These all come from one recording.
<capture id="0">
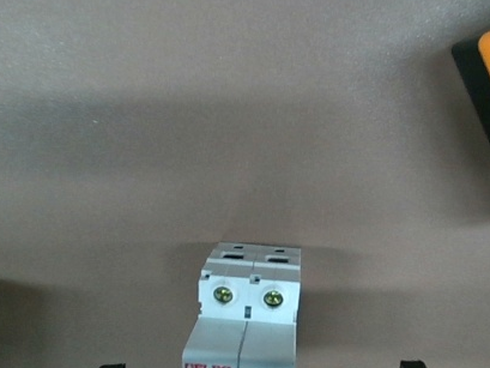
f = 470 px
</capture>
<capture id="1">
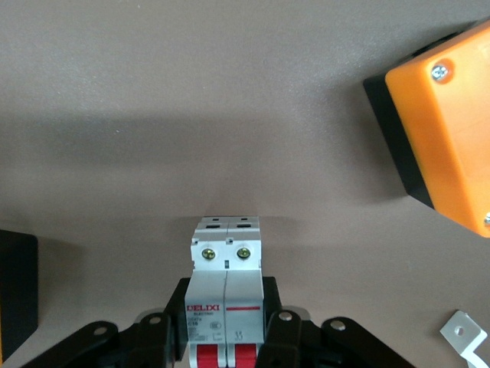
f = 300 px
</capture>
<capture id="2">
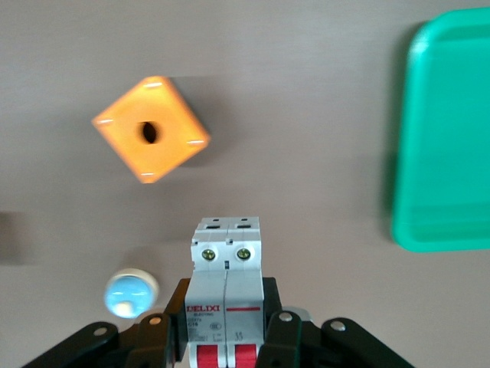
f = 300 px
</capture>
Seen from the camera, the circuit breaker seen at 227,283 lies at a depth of 140 mm.
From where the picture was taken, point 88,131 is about 340 mm away.
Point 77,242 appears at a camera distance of 389 mm.
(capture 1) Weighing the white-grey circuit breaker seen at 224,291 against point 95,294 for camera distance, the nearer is the white-grey circuit breaker seen at 224,291.
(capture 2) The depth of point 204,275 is 147 mm.
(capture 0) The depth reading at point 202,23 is 187 mm.
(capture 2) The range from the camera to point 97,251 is 393 mm.
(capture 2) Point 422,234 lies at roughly 368 mm from the camera.
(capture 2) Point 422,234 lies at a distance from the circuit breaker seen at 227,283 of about 324 mm.
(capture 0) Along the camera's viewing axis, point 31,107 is 203 mm out.
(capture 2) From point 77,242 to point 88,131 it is 152 mm.
